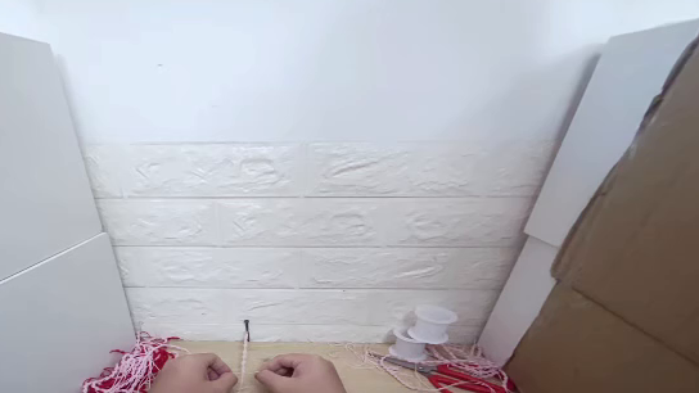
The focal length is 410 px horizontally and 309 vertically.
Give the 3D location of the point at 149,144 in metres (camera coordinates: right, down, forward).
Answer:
(-0.204, -0.073, 0.429)

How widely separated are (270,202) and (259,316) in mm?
206

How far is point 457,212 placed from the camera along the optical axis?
1.671 feet

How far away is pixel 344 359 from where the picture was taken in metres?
0.500

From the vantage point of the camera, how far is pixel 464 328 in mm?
557

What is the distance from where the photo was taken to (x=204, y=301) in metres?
0.496

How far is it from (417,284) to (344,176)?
20.5cm

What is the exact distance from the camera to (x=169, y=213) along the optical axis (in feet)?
1.494

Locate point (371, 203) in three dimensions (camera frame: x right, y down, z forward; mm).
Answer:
(23, 11, 484)

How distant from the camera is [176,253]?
473 millimetres

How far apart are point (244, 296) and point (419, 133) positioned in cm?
31.2

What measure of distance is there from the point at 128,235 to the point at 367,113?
0.311 metres

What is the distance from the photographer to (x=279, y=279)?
1.629 ft

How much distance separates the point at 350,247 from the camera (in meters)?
0.499

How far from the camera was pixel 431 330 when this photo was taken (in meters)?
0.508

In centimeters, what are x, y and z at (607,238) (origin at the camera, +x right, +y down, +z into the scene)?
(21.5, 5.3, 39.9)

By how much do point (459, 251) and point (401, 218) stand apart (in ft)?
0.314
